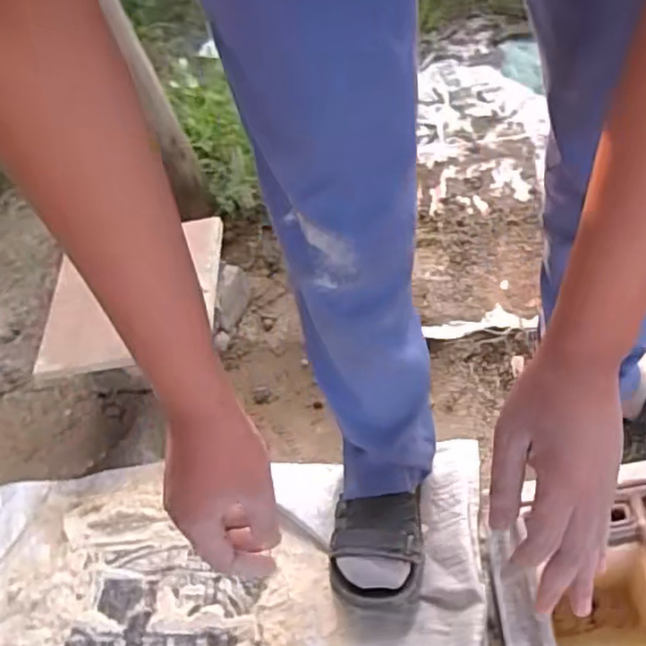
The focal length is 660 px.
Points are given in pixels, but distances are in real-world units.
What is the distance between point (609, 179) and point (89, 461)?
2.966 feet

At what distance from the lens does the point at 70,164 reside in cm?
41.1

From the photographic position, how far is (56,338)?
3.363ft

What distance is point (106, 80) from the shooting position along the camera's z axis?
419mm

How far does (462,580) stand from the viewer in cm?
74.6

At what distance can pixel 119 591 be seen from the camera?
34.08 inches

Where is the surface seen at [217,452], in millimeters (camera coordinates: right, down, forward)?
(-69, 94, 484)

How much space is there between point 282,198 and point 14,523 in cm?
66.2

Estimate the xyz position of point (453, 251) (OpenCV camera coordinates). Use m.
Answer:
(0.230, -0.117, 1.136)

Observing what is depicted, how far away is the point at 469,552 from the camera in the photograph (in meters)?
0.770

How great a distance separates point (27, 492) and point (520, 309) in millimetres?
782

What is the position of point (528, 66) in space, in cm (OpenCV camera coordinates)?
(44.3, -52.9, 141.8)

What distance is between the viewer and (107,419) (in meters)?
1.096

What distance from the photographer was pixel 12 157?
407 mm

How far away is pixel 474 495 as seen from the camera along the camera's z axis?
831 millimetres
